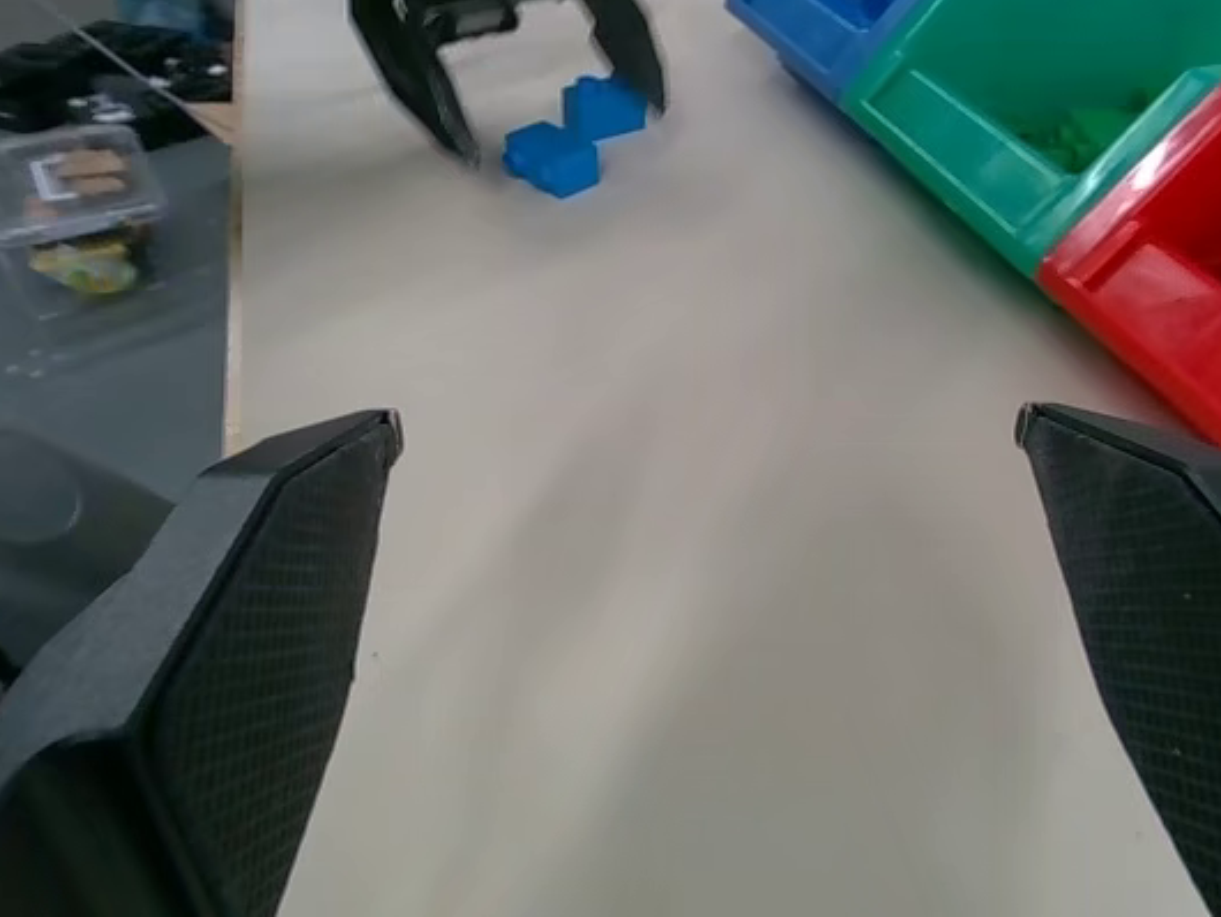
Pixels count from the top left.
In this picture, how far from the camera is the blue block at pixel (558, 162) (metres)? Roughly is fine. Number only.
0.32
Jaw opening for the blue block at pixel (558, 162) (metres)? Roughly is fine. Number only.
0.02
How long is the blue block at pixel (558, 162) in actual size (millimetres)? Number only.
36
